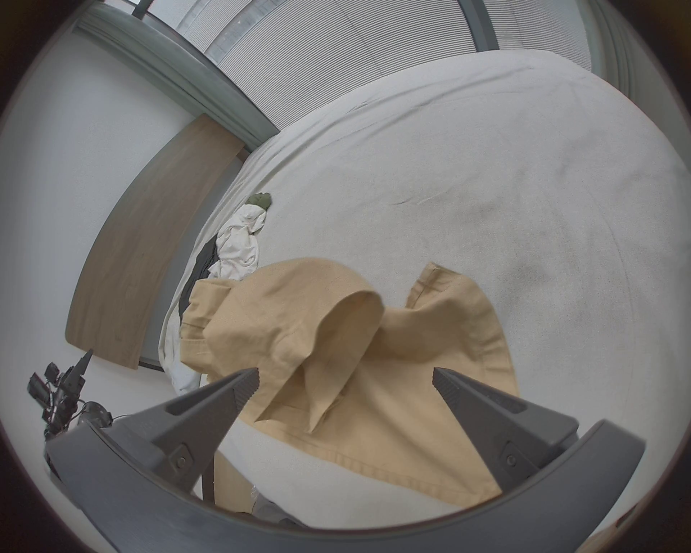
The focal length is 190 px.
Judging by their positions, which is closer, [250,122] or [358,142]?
[358,142]

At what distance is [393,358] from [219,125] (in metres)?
1.593

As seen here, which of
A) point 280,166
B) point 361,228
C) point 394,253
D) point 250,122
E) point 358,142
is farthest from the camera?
point 250,122

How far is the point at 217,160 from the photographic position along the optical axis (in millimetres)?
906

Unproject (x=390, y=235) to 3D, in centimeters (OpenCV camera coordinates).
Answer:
(5.7, -5.1, 22.6)

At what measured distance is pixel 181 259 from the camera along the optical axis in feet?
2.502

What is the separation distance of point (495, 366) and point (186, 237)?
120.0 centimetres

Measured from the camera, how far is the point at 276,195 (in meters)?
0.473

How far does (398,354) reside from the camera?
0.159 metres

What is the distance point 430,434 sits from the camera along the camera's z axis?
4.30 inches

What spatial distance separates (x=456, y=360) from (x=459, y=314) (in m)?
0.041

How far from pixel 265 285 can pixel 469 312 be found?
0.164 metres

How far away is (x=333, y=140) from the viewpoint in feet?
1.458

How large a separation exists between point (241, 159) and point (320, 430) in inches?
61.97

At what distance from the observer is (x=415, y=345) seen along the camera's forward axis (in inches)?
5.97

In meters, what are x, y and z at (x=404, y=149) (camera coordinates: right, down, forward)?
(0.105, -0.224, 0.280)

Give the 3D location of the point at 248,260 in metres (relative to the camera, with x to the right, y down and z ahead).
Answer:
(-0.212, -0.038, 0.386)

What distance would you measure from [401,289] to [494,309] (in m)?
0.093

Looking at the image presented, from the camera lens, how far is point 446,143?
0.776ft

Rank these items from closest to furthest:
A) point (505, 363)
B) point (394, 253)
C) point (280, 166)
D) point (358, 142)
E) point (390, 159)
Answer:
point (505, 363) → point (394, 253) → point (390, 159) → point (358, 142) → point (280, 166)

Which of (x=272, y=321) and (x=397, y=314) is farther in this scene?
(x=397, y=314)

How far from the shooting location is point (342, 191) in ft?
1.041

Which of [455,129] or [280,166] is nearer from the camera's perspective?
[455,129]
